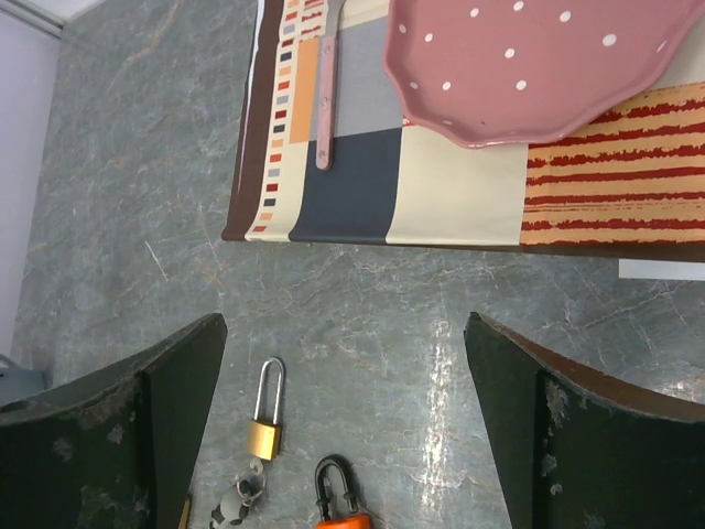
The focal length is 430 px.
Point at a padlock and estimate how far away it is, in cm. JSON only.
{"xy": [266, 434], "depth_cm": 34.9}
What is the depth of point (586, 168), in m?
0.250
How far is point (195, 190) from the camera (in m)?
0.461
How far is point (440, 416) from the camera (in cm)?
28.4
